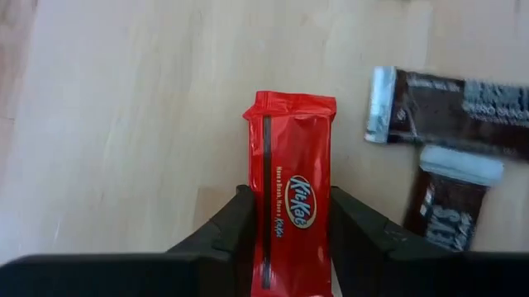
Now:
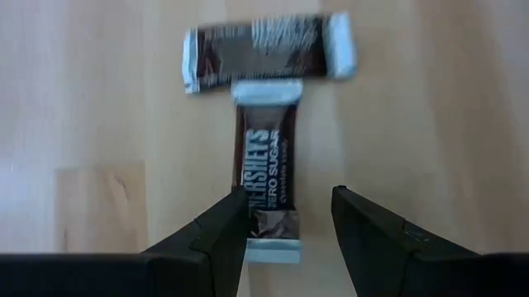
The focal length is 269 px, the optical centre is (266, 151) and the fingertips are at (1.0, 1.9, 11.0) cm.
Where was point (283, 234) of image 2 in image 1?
out of view
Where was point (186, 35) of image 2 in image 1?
[376, 72]
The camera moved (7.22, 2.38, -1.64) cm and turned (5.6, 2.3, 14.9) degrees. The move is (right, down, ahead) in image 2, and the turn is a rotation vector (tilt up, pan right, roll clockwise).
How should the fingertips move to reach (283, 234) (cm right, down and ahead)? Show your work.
Match in image 1: out of view, so can't triangulate
Estimated depth ≈ 10.9 cm
Right of the camera = (x - centre x) * depth / focal length = (283 - 266) * 10.9 / 269 = 0.7 cm
Down from the camera = (y - centre y) * depth / focal length = (234 - 151) * 10.9 / 269 = 3.4 cm
From the fingertips = (right, down, depth) - fingertips = (0.7, 3.4, 10.9) - (1.0, 1.9, 11.0) = (-0.3, 1.5, -0.1) cm
Between the fingers? maybe
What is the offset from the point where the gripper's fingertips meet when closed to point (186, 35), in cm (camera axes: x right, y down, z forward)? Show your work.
Match in image 1: (376, 72)
Lens distortion: small
With the camera's turn undone = (376, 72) rotated by (-5.6, -2.3, -14.9) degrees = (341, 77)
Parallax in x = 341 - 186 = 155 px
Pixels from centre = 341 - 266 = 75 px
Depth = (focal length * move right - pixels from centre * move ahead) / parallax = (269 * 7.22 - 75 * (-1.64)) / 155 = (1942.18 - (-123)) / 155 = 2065.18 / 155 = 13.3 cm
Right of the camera = (x - centre x) * depth / focal length = (186 - 266) * 13.3 / 269 = -4.0 cm
Down from the camera = (y - centre y) * depth / focal length = (35 - 151) * 13.3 / 269 = -5.7 cm
From the fingertips = (right, down, depth) - fingertips = (-4.0, -5.7, 13.3) - (1.0, 1.9, 11.0) = (-5.0, -7.6, 2.3) cm
Between the fingers? no
